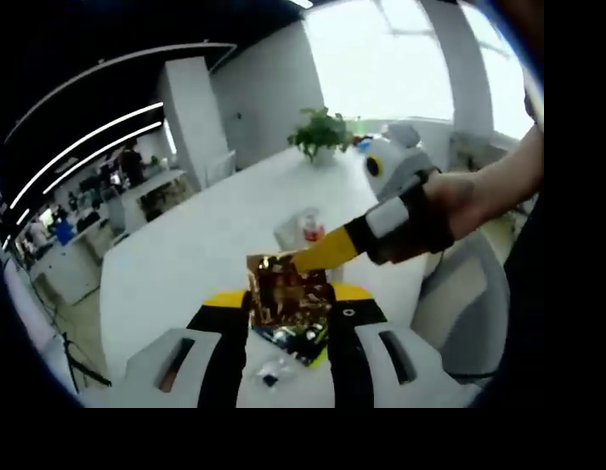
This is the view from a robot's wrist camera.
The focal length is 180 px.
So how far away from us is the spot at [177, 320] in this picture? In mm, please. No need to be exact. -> 315
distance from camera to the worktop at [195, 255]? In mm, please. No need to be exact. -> 538
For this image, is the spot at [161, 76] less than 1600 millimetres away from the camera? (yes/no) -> no
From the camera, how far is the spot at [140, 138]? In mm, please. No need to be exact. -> 3638
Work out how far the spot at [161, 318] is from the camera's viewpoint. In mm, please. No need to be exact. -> 320
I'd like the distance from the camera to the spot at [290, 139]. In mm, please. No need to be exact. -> 1038
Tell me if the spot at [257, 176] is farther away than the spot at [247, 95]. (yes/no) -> no
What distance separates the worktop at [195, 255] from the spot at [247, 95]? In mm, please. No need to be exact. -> 3170
